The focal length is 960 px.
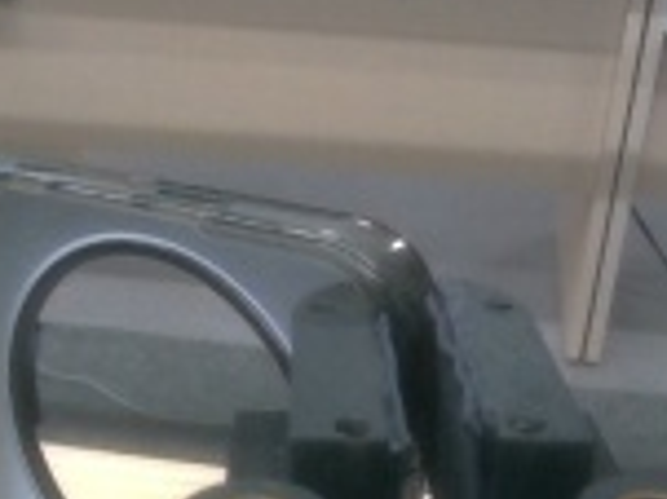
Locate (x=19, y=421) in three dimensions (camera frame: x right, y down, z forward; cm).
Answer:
(-5.5, 3.0, 16.5)

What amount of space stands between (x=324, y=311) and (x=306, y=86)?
153.2 centimetres

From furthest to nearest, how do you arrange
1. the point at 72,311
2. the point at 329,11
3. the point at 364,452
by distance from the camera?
the point at 72,311, the point at 329,11, the point at 364,452

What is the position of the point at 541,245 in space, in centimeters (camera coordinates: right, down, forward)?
(46.6, -0.8, 217.4)

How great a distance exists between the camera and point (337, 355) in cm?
9.2

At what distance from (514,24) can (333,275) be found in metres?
1.459

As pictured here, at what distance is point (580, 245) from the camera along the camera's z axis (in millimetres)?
1692

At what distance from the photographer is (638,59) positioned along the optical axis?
1.488 m

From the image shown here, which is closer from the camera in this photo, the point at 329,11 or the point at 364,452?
the point at 364,452

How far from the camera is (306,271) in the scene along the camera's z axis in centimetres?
12.4

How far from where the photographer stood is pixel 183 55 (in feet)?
5.285

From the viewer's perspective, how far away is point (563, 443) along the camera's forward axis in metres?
0.075

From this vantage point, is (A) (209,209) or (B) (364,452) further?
(A) (209,209)

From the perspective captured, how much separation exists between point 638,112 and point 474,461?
1.533 meters

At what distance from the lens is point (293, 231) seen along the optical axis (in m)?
0.123

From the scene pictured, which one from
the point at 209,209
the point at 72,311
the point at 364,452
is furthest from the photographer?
the point at 72,311

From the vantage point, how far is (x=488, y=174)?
163.6cm

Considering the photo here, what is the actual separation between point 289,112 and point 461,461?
1.578 m

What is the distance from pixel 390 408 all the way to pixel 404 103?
1544 mm

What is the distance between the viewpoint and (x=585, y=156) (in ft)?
5.200

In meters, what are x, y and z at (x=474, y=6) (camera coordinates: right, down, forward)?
(0.218, -0.374, 1.510)

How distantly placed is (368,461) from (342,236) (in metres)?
0.049

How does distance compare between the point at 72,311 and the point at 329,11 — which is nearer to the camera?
the point at 329,11
